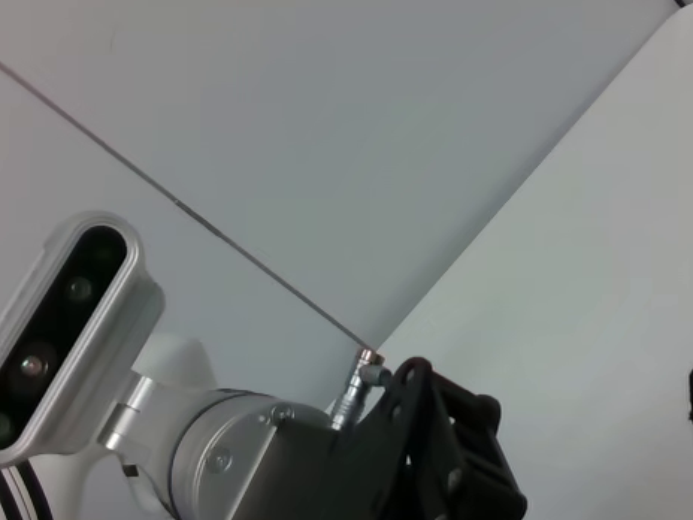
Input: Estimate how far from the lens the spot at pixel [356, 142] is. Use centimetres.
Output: 72.4 cm
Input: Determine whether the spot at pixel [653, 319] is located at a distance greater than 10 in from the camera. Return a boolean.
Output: true
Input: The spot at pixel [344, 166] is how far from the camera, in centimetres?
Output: 72.8 cm
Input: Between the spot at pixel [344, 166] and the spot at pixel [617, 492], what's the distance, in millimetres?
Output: 360 mm
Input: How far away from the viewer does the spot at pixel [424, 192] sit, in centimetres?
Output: 75.4 cm
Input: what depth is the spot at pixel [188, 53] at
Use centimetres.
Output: 66.8 cm
